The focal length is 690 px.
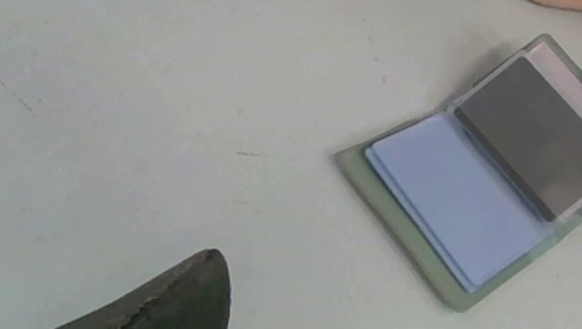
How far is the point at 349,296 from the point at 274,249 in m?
0.043

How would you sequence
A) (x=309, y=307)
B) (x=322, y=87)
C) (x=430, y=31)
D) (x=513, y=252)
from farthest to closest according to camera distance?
(x=430, y=31)
(x=322, y=87)
(x=513, y=252)
(x=309, y=307)

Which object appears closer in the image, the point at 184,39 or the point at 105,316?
the point at 105,316

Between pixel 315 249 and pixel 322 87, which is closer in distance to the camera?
pixel 315 249

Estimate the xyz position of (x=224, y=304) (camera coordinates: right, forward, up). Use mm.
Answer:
(-13, 150, -30)

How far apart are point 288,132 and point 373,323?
0.113 meters

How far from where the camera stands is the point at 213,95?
0.383 m

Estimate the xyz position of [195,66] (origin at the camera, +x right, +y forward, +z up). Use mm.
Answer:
(-49, 391, 53)

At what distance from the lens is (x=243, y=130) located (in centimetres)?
37.3

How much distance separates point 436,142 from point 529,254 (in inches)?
3.16

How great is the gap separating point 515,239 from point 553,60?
0.109m

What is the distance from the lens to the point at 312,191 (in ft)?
1.185

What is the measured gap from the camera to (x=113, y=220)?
338 mm

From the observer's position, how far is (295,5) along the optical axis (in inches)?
16.73

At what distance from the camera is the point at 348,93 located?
39.7 cm

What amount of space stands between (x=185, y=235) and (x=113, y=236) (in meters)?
0.031

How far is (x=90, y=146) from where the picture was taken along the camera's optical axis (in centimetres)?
35.6

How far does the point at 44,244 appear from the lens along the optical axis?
32.7 centimetres

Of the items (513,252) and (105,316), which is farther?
(513,252)

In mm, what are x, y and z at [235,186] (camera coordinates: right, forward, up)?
(-26, 356, -11)

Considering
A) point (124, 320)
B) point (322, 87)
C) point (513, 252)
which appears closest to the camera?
point (124, 320)

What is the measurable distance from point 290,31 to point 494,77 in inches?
4.83

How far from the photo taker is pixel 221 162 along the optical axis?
362mm
